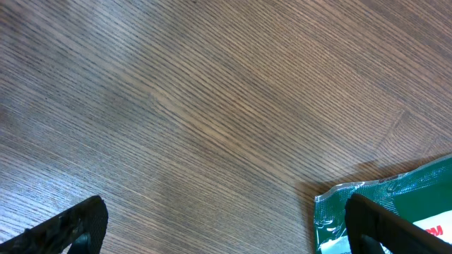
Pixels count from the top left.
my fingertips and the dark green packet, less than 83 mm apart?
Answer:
no
